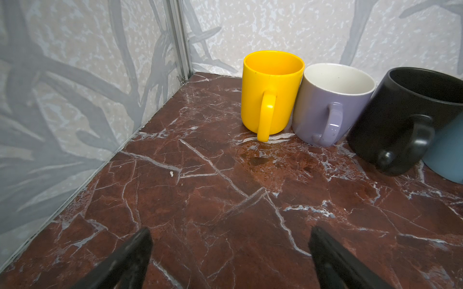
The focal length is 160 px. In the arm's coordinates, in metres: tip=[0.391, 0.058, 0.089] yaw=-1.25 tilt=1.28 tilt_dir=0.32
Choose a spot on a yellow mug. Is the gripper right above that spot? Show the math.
Yellow mug: pixel (272, 89)
Spot straight below the gripper: (231, 270)
Gap right in the picture ≈ 0.055 m
Gap up in the picture ≈ 0.155 m
Picture right, in the arm's axes = (cos(yaw), sin(yaw)) = (cos(-1.25), sin(-1.25)) = (0.315, -0.949)
Picture up, in the arm's axes = (-sin(yaw), cos(yaw)) = (0.949, 0.315)
Move = gap right × picture right + gap up × picture up = 0.055 × (0.315, -0.949) + 0.155 × (0.949, 0.315) = (0.164, -0.003) m
New position = tip + move = (0.391, 0.058) + (0.164, -0.003) = (0.555, 0.055) m
Distance to move = √(0.164² + (-0.003)²) = 0.164 m
Lined up (within 0.02 m)? 0.164 ≥ 0.02, so no
